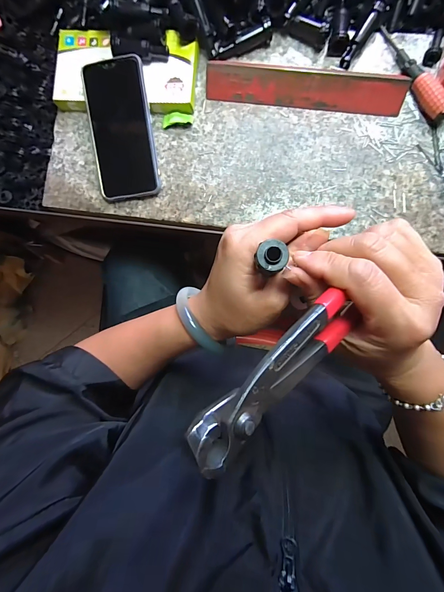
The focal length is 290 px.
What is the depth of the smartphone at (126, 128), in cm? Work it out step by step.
Opposite edges: (111, 58), (134, 199)
Actual size parallel to the image plane ≈ 17.2 cm
Size in the image = √((134 − 111)² + (199 − 58)²) = 143 px
Depth = focal length × actual size ÷ size in the image = 290 × 17.2 ÷ 143 = 34.9 cm
